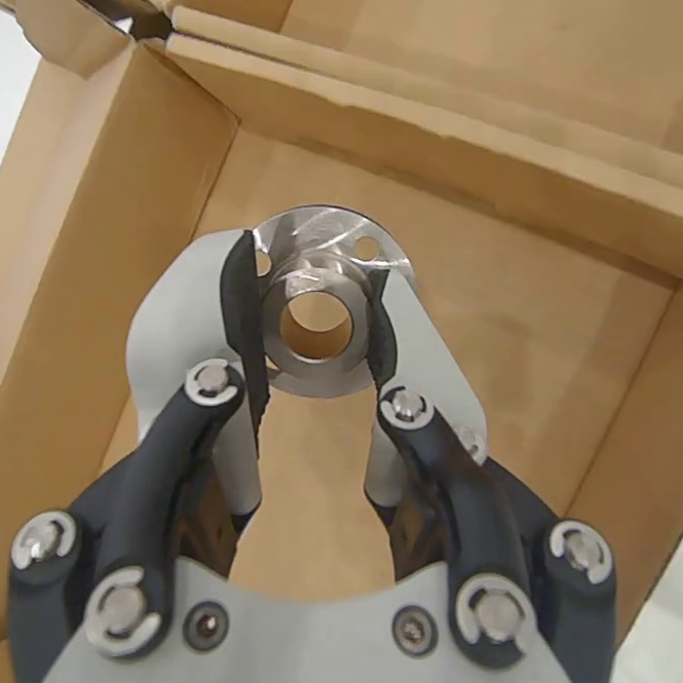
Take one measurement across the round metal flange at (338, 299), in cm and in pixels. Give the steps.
True size ≈ 5.2 cm
Edge pixels: (329, 206), (347, 393)
Apparent size = √((347 − 329)² + (393 − 206)²) = 188 px
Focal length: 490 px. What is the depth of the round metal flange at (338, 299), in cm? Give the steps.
Distance from the camera = focal length × true size ÷ apparent size = 490 × 5.2 ÷ 188 = 13.6 cm
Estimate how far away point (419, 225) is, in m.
0.21
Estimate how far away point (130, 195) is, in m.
0.21
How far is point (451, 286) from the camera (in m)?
0.20
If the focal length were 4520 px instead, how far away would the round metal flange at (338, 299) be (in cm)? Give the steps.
Distance from the camera = focal length × true size ÷ apparent size = 4520 × 5.2 ÷ 188 = 125.0 cm
